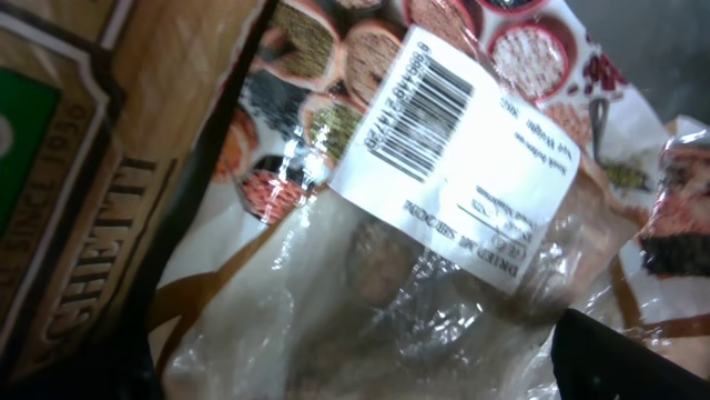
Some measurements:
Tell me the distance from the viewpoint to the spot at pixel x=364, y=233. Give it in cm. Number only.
8.5
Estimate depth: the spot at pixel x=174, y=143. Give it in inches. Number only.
2.7
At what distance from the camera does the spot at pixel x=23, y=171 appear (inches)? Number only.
2.0
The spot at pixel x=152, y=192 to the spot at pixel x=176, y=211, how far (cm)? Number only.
0.9
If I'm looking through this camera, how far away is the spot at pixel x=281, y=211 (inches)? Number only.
3.2
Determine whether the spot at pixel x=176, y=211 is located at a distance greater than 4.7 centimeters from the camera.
yes
